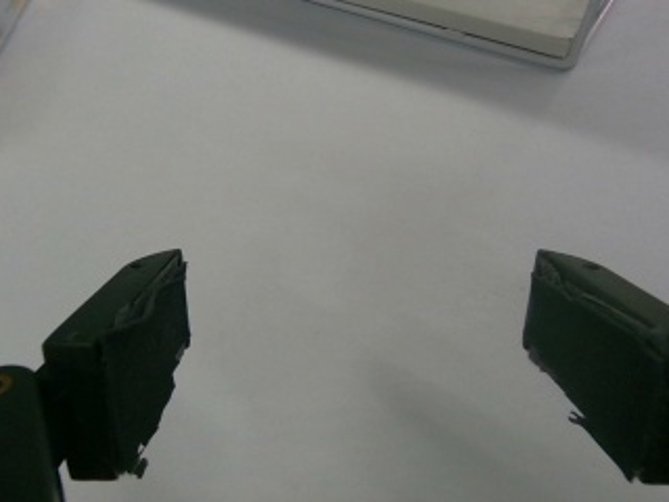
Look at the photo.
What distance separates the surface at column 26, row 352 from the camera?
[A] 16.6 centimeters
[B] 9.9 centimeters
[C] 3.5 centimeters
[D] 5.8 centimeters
A
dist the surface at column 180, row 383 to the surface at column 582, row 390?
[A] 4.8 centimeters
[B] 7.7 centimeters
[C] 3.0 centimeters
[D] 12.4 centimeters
D
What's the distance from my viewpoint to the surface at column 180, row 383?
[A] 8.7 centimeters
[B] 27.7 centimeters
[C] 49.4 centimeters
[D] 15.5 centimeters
D
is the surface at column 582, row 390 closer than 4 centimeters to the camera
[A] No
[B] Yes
A
